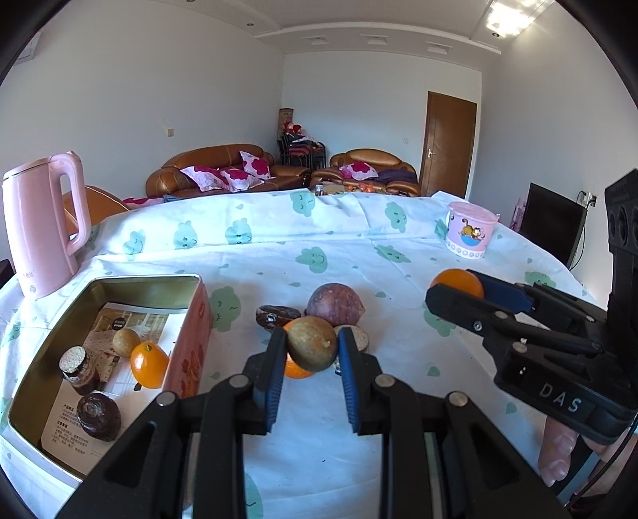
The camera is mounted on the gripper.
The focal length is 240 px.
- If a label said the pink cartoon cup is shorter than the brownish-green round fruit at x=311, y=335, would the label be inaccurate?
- Yes
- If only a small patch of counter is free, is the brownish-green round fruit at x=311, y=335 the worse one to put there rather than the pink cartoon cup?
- No
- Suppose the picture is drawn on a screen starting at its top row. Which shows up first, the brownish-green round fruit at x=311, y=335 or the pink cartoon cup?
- The pink cartoon cup
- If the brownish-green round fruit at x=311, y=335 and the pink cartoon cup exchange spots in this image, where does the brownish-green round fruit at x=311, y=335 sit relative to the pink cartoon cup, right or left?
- Right
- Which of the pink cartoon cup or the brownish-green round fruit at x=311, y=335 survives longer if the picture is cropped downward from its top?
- The brownish-green round fruit
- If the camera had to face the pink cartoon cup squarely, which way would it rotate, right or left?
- Right
